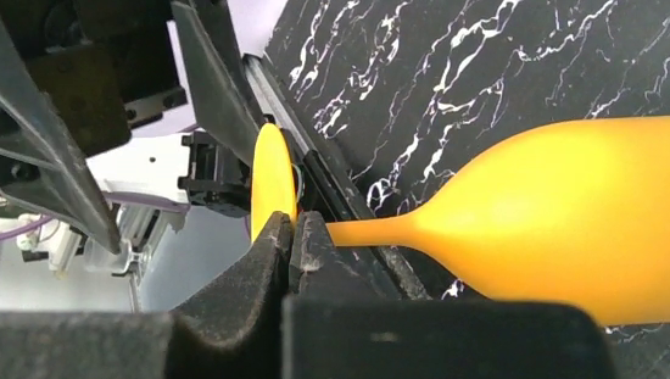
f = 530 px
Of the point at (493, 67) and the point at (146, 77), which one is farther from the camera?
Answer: The point at (493, 67)
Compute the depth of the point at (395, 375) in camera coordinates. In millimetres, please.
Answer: Around 32 mm
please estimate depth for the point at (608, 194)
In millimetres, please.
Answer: Around 171 mm
